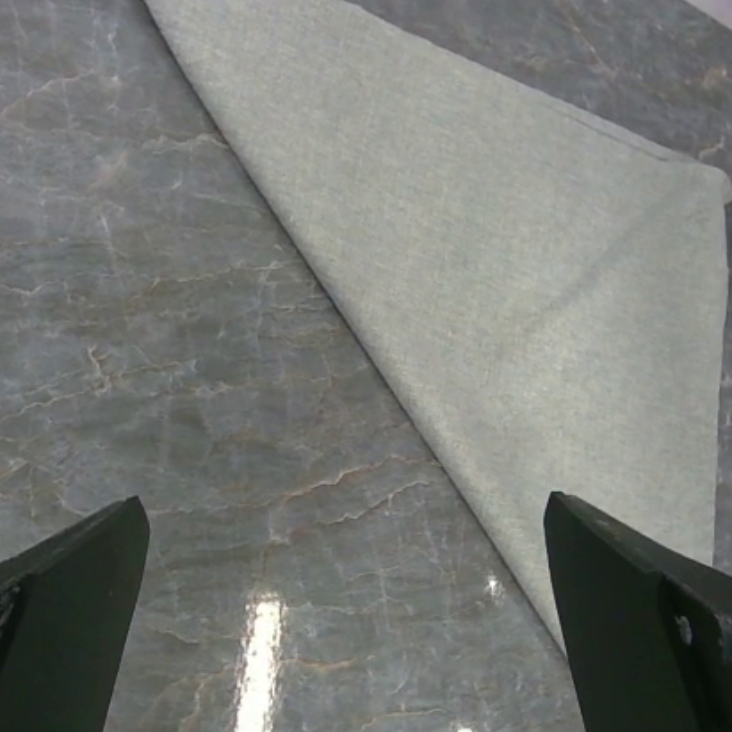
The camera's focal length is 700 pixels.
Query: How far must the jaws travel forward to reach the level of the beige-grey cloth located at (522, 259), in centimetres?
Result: Approximately 28.2 cm.
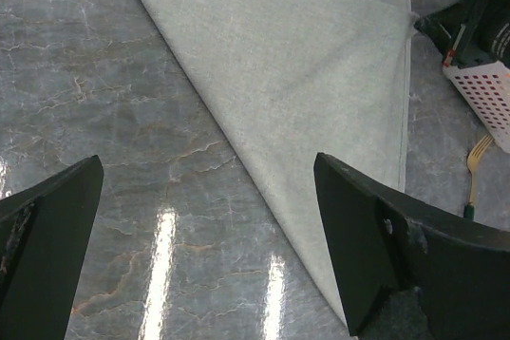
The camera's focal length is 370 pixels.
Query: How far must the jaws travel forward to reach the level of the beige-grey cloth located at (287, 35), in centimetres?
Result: Approximately 26.7 cm.
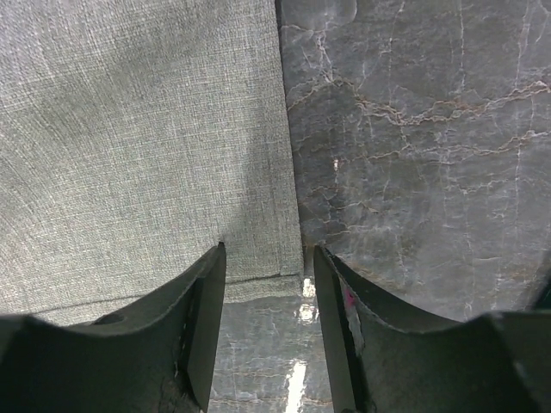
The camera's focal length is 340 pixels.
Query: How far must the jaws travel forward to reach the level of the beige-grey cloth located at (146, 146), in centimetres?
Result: Approximately 3.2 cm.
